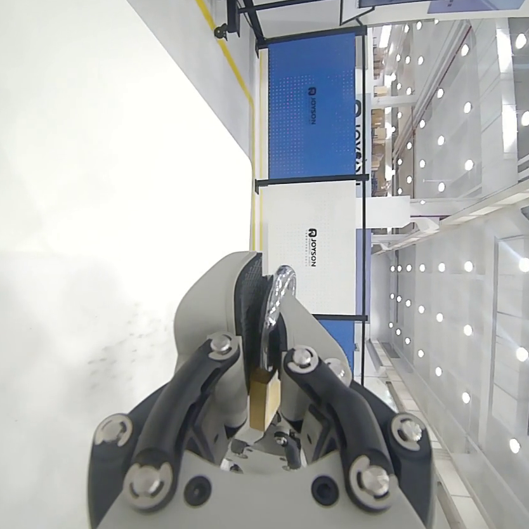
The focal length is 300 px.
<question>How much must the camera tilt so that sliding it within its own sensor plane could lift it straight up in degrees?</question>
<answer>14°.</answer>
